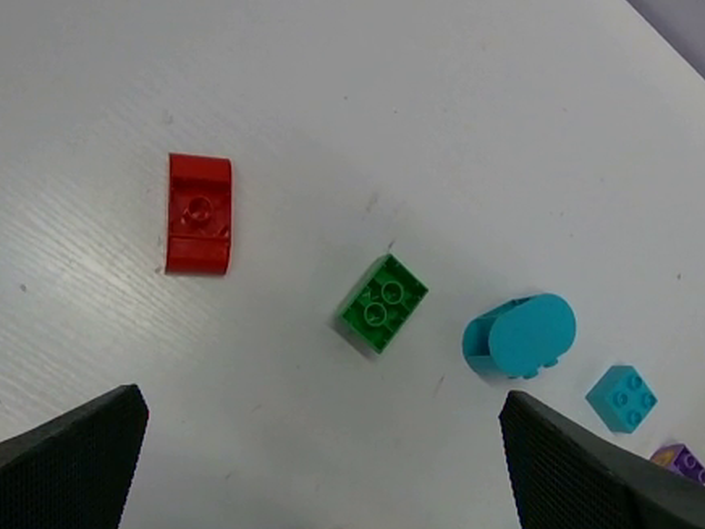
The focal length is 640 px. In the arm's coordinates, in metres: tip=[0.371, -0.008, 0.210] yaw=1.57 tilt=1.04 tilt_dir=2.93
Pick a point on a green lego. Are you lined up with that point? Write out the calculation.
Green lego: pixel (382, 304)
Spot straight below the gripper: (209, 399)
Offset right in the image: about 0.087 m
Offset up in the image: about 0.052 m
Image right, in the arm's axes = (cos(yaw), sin(yaw)) = (cos(1.57), sin(1.57)) = (0.001, 1.000)
Image up, in the arm's axes = (-sin(yaw), cos(yaw)) = (-1.000, 0.001)
Move = offset right * image right + offset up * image up = 0.087 * (0.001, 1.000) + 0.052 * (-1.000, 0.001) = (-0.052, 0.087) m
Target = tip + move = (0.371, -0.008) + (-0.052, 0.087) = (0.319, 0.079) m
Length of the move = sqrt((-0.052)^2 + 0.087^2) = 0.101 m
Lined up (within 0.02 m)? 0.101 >= 0.02, so no
